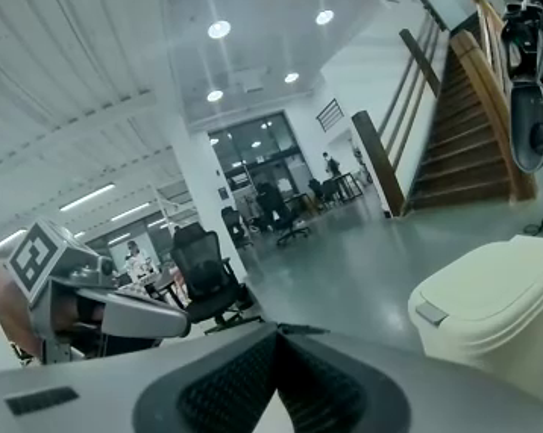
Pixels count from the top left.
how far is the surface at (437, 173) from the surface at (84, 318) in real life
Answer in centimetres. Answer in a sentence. Measured point to point, the surface at (84, 318) and the surface at (437, 173) are 307.1 centimetres apart.
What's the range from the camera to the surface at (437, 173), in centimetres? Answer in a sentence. From the lens, the surface at (437, 173) is about 230.3 centimetres away.
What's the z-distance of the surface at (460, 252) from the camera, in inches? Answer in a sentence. The estimated depth of the surface at (460, 252) from the camera is 46.0 inches.
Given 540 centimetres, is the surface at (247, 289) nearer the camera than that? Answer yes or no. Yes
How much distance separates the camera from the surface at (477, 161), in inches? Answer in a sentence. The z-distance from the camera to the surface at (477, 161) is 70.2 inches.
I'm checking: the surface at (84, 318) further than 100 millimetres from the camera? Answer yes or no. Yes
